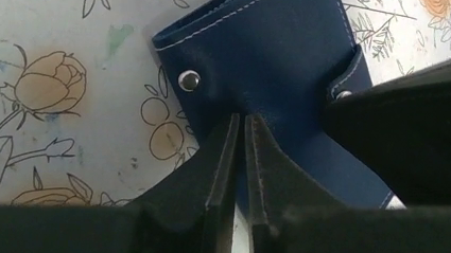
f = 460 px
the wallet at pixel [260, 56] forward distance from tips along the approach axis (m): 0.021
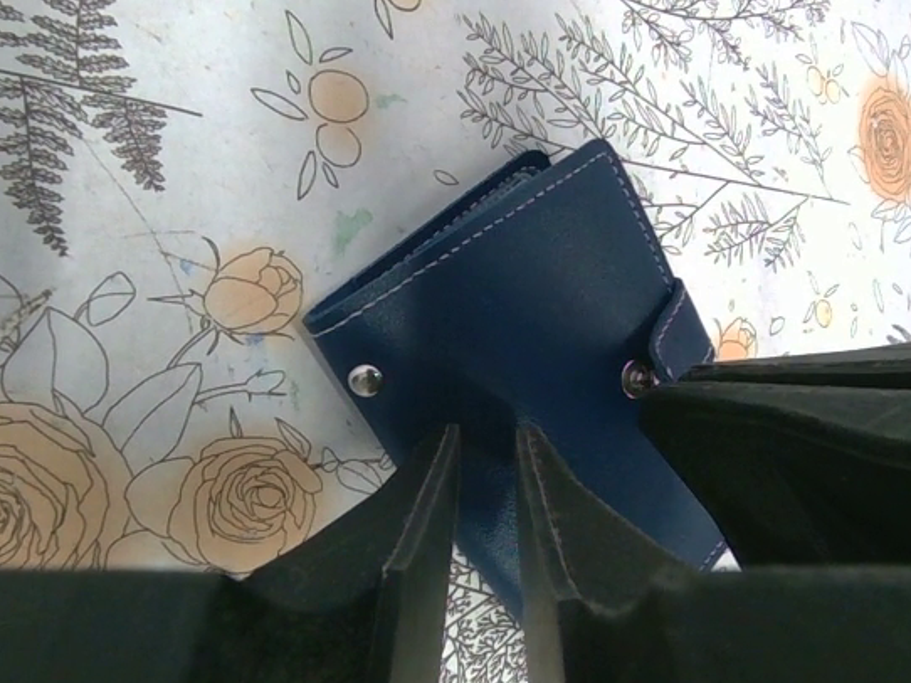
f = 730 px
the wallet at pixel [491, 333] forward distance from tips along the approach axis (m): 0.018
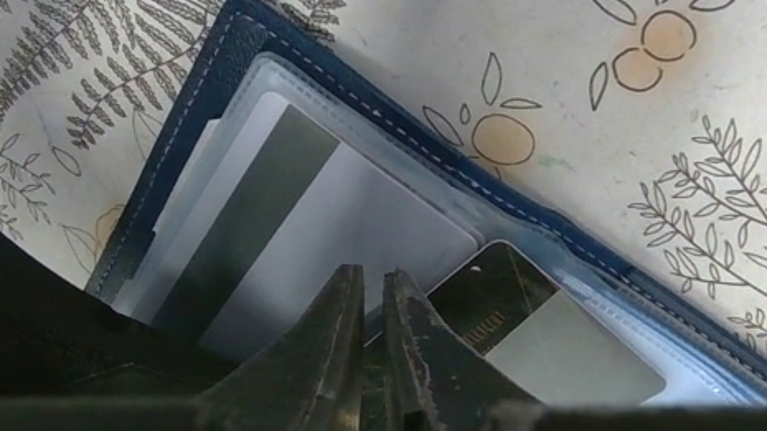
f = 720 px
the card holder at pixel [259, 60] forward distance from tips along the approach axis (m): 0.037
